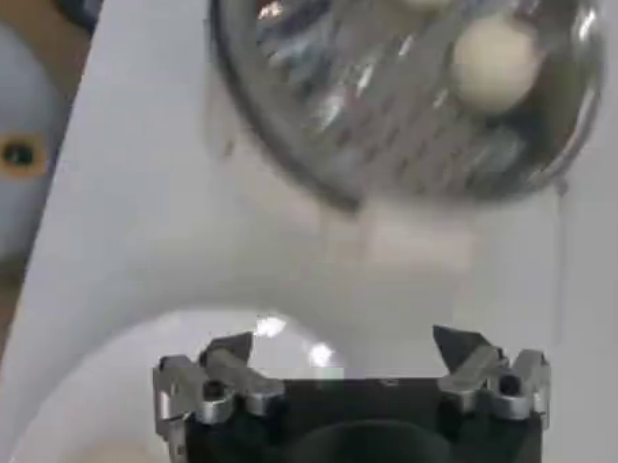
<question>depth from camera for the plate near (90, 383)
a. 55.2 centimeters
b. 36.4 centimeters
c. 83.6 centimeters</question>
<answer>b. 36.4 centimeters</answer>
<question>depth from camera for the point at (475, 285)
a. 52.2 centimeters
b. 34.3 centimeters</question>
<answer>a. 52.2 centimeters</answer>
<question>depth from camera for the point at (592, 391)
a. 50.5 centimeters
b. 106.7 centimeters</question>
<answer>a. 50.5 centimeters</answer>
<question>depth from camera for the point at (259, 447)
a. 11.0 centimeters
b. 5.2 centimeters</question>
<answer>a. 11.0 centimeters</answer>
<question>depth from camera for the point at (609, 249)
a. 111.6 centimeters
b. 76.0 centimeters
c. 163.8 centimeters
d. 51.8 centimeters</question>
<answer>d. 51.8 centimeters</answer>
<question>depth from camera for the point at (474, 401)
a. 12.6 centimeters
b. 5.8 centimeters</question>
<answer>a. 12.6 centimeters</answer>
